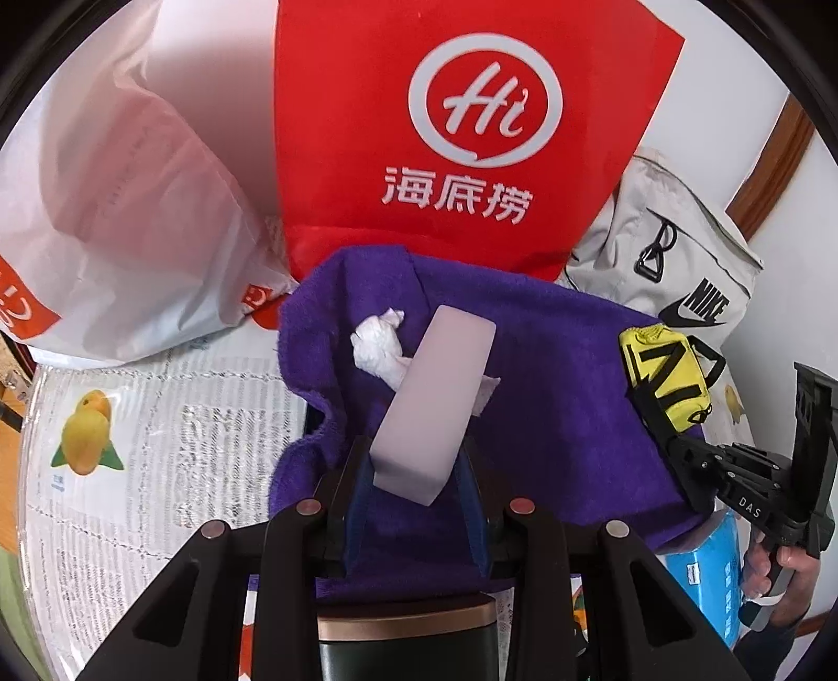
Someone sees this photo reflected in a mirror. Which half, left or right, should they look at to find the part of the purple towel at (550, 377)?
Left.
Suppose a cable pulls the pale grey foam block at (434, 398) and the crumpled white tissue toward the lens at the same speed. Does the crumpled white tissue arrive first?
No.
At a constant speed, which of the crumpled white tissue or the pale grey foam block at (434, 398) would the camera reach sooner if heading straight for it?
The pale grey foam block.
